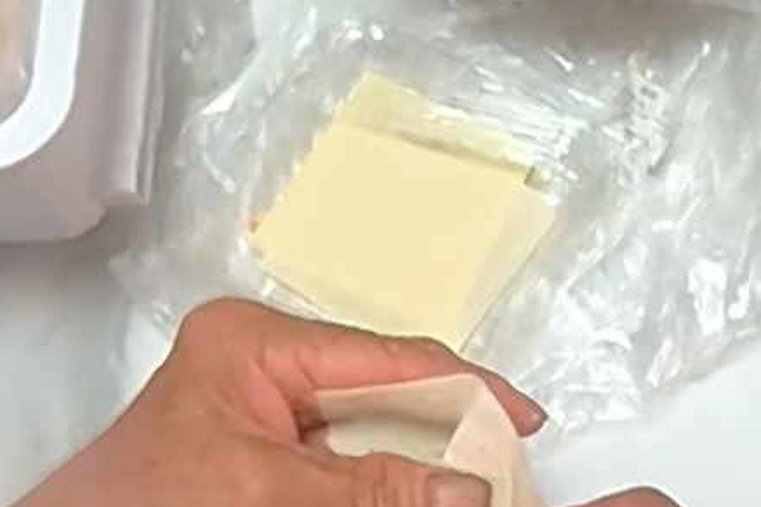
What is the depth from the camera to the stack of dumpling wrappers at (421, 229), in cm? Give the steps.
Edges: (471, 118), (335, 323)
Actual span across the line of sight ≈ 9.4 cm
Span in pixels = √((471 − 335)² + (323 − 118)²) = 246 px
Focal length ≈ 1100 px
Distance = focal length × actual span ÷ span in pixels = 1100 × 9.4 ÷ 246 = 42.0 cm
